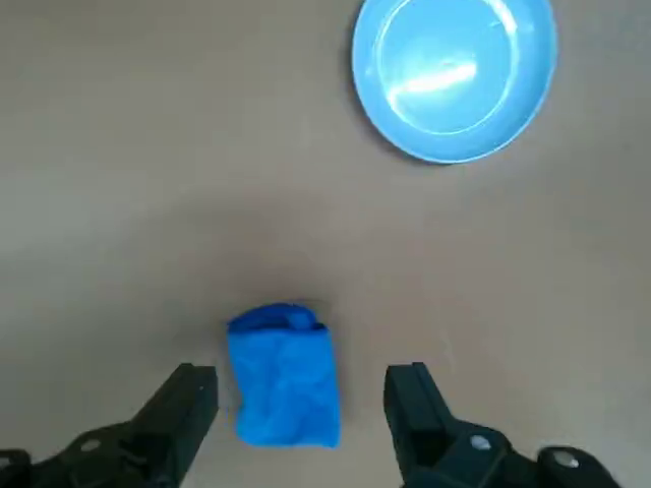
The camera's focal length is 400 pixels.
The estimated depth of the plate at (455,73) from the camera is 39 cm.
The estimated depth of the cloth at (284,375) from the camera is 41 cm.
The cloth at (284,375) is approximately 11 cm in width.
